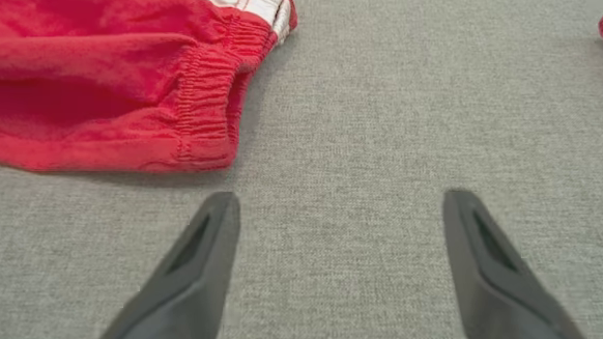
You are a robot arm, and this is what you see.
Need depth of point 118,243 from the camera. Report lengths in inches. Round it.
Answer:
That's 7 inches.
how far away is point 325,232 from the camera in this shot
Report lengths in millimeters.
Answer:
183 millimeters, roughly.
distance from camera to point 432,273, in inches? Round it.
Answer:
About 7 inches from the camera.
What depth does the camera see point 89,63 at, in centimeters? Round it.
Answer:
I'd estimate 19 centimeters.
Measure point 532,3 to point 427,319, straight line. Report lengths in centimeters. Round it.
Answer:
I'd say 23 centimeters.
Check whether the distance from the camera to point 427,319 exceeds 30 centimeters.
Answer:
no
